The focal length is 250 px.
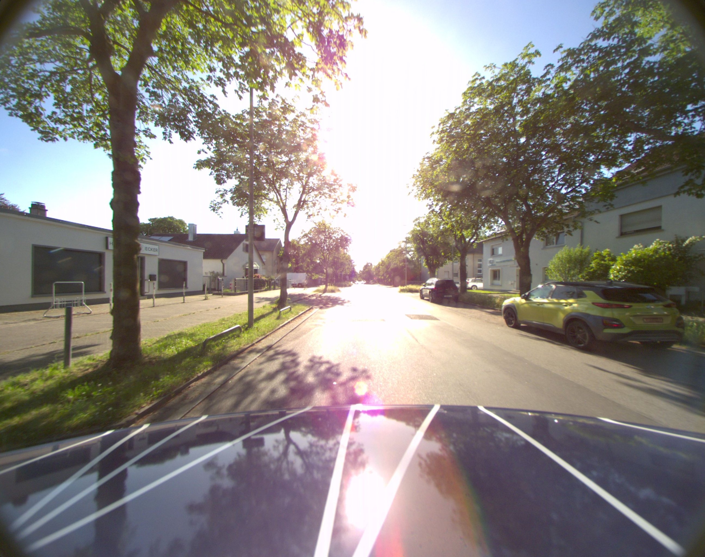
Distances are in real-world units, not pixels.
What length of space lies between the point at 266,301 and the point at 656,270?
2035 cm

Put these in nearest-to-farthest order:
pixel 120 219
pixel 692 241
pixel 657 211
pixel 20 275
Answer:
pixel 120 219 → pixel 20 275 → pixel 692 241 → pixel 657 211

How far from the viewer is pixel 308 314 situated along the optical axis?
11.6m

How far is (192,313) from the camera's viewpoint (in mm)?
10452

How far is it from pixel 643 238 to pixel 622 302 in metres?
14.2

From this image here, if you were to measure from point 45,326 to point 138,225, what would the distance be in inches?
2783

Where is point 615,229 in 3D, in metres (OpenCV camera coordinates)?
(16.42, -3.25, 15.51)

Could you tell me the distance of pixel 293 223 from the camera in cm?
1176

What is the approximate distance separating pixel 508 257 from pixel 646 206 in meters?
11.9

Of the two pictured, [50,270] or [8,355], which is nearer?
[8,355]

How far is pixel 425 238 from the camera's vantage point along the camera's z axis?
25984 millimetres

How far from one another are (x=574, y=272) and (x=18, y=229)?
27717mm

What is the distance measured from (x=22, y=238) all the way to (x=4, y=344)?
601 centimetres

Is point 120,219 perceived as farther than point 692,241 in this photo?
No

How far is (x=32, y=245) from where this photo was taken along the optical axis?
9.06 meters

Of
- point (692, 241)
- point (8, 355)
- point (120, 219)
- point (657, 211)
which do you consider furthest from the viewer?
point (657, 211)

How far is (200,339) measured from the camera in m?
6.07

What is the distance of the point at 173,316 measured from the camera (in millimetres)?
9459

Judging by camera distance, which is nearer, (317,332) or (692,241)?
(317,332)

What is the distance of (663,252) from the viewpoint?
40.4ft

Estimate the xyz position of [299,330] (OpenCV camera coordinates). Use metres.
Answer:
(-1.81, 1.64, 8.20)

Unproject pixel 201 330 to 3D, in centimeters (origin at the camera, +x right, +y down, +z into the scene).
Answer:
(-449, 144, 728)

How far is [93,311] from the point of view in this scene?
404 inches
